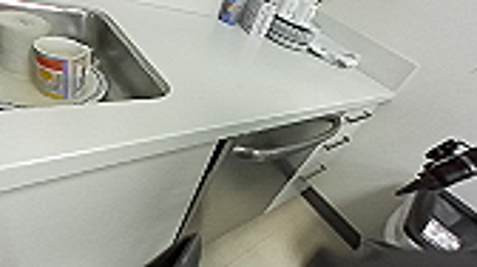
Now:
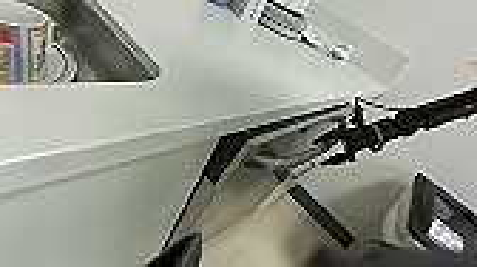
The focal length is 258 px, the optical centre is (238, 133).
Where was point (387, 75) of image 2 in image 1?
[395, 81]
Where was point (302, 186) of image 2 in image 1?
[314, 189]
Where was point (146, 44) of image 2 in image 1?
[159, 65]
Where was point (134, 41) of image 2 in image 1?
[150, 63]
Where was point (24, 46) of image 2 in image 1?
[70, 73]
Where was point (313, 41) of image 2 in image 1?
[319, 51]
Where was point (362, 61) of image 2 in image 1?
[369, 67]
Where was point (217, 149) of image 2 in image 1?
[217, 150]
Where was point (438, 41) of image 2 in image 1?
[444, 48]
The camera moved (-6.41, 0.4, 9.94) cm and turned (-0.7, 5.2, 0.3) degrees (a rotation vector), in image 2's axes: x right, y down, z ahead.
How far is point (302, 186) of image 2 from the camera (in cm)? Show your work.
Match in image 1: (314, 189)
Lens distortion: small
Corrected for the turn = (314, 189) rotated by (0.7, -5.2, -0.3) degrees = (289, 184)
Parallax in x = 289 − 302 = -13 px
Pixels from centre = 289 − 238 = 51 px
Depth = (focal length × move right − pixels from centre × move ahead) / parallax = (258 × (-6.41) − 51 × 9.94) / (-13) = (-1653.78 − 506.94) / (-13) = -2160.72 / (-13) = 166.2 cm
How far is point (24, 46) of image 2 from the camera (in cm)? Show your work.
Match in image 1: (70, 73)
Lens distortion: small
Corrected for the turn = (70, 73) rotated by (0.7, -5.2, -0.3) degrees = (34, 66)
Parallax in y = 66 − 46 = 20 px
Pixels from centre = 66 − 133 = -67 px
Depth = (focal length × move down − pixels from centre × move ahead) / parallax = (258 × 0.4 − (-67) × 9.94) / 20 = (103.2 − (-665.98)) / 20 = 769.18 / 20 = 38.5 cm
